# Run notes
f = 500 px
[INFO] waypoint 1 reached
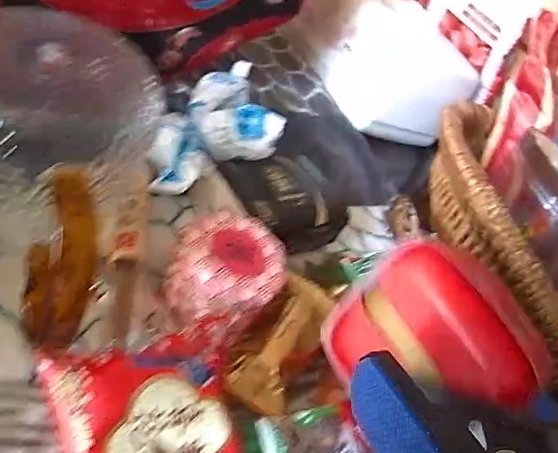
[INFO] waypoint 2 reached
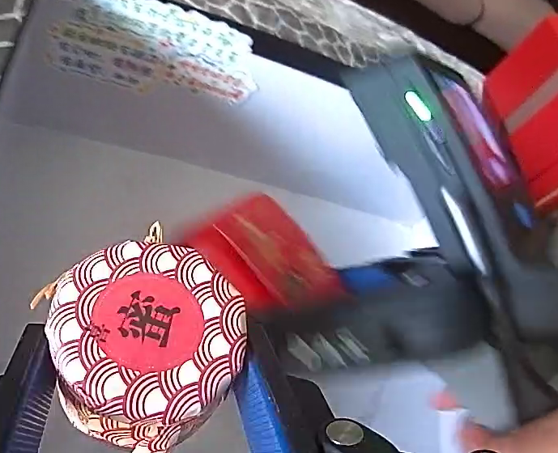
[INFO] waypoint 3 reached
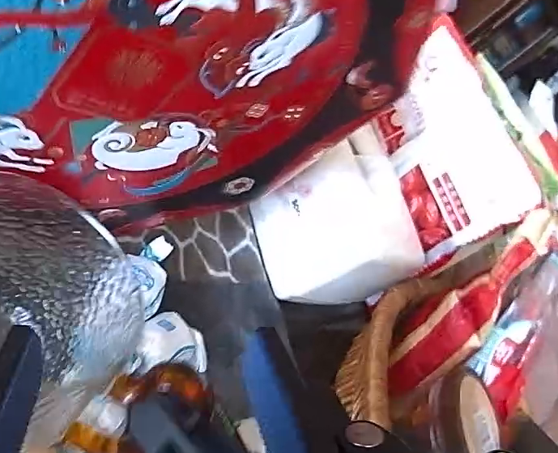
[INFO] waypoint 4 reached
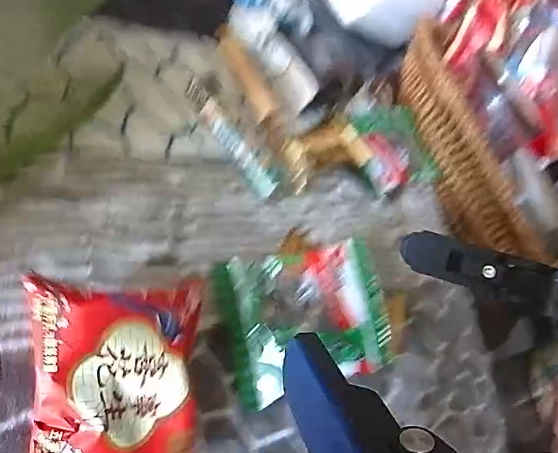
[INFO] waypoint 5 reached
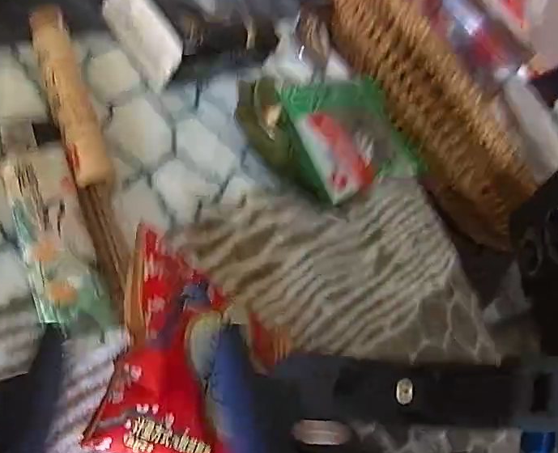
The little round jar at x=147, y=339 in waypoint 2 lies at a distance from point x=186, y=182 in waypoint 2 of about 0.227 m.
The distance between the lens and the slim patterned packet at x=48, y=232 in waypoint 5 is 0.144 m.
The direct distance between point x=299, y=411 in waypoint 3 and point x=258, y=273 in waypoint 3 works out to 0.242 m.
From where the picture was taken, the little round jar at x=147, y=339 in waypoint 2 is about 0.104 m away.
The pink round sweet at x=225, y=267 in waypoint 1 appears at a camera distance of 0.195 m.
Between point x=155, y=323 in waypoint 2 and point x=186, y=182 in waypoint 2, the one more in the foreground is point x=155, y=323 in waypoint 2.
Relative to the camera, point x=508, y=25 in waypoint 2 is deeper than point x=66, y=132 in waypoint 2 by 0.726 m.
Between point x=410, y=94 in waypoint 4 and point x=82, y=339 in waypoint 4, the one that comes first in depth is point x=82, y=339 in waypoint 4.
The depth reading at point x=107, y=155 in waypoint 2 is 0.299 m.
